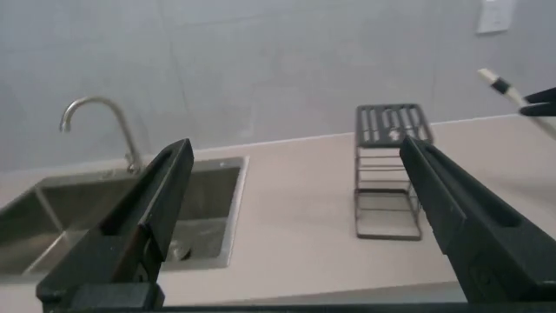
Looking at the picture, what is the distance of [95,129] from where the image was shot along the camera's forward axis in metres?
0.965

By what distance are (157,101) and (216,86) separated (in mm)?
202

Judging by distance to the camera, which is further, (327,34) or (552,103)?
(327,34)

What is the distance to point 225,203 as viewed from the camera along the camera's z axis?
2.969 feet

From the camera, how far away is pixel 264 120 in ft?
3.187

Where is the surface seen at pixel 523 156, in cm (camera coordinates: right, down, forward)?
(65.6, -1.3, 74.8)

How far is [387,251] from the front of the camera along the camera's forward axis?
52.8 cm

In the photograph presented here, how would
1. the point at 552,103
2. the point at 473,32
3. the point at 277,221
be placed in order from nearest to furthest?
the point at 552,103
the point at 277,221
the point at 473,32

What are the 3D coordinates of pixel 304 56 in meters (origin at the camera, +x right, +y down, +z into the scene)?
(0.086, -0.322, 0.876)

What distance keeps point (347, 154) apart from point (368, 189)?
0.193 metres

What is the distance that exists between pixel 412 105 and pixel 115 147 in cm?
94.5

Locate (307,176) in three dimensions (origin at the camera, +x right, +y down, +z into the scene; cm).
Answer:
(8.3, 4.4, 78.4)

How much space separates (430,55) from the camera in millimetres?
882

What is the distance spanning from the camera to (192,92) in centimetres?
91.9

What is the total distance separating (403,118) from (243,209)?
1.317 ft

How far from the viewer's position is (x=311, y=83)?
0.915 meters

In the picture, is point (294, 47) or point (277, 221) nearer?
point (277, 221)

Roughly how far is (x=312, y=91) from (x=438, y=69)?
406 mm

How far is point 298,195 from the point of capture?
28.11 inches

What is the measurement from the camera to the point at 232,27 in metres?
0.832

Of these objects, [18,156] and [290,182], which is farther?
[18,156]

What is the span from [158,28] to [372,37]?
63.4cm

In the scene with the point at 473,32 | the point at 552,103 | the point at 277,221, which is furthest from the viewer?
the point at 473,32
